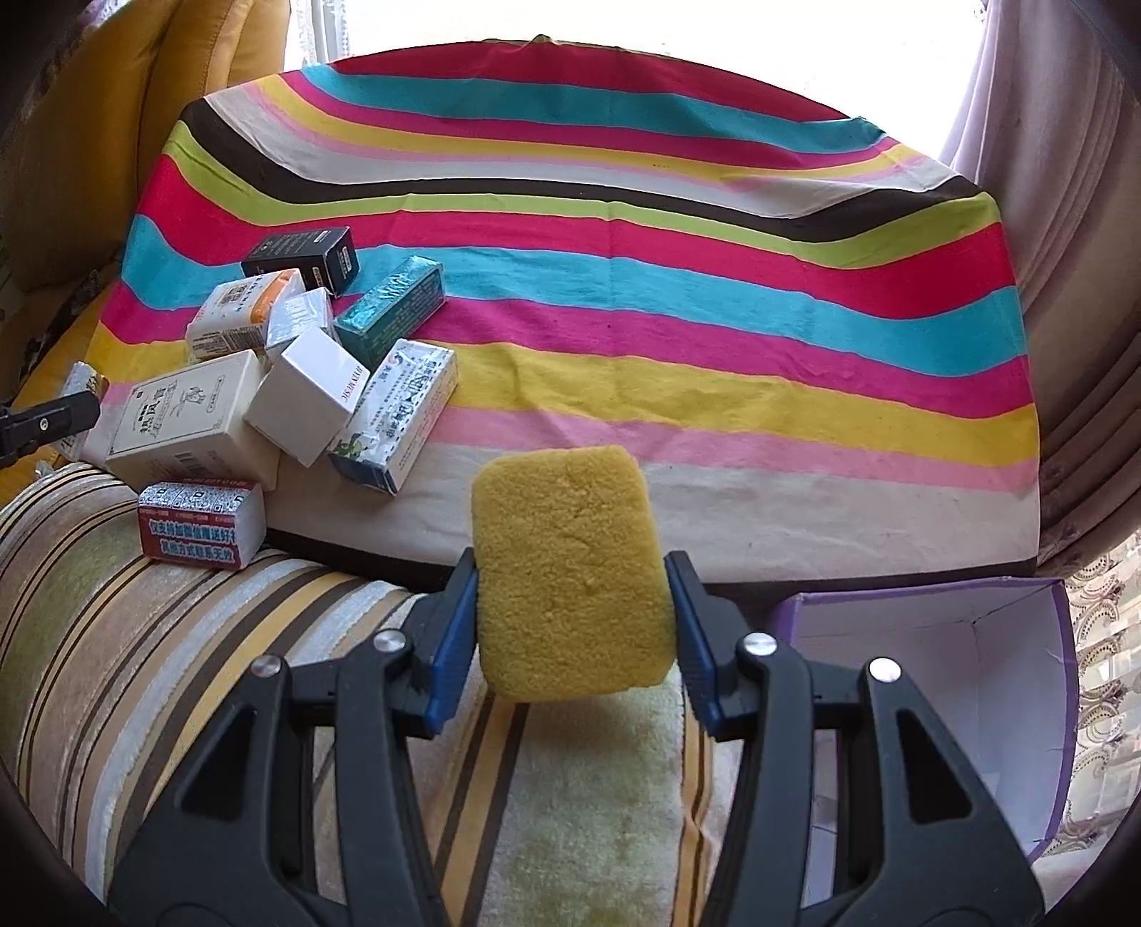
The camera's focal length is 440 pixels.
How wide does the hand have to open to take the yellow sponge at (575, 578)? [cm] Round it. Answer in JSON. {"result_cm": 5}
